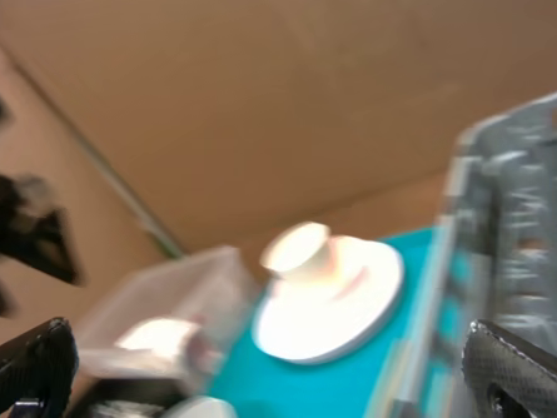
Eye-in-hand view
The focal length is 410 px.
### To grab the plate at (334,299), do I steer left or right? Return JSON.
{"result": "right"}

### In the direction the gripper is pointing, how far off is the plate (inches)? A rough figure will do. Return JSON.
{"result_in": 10}

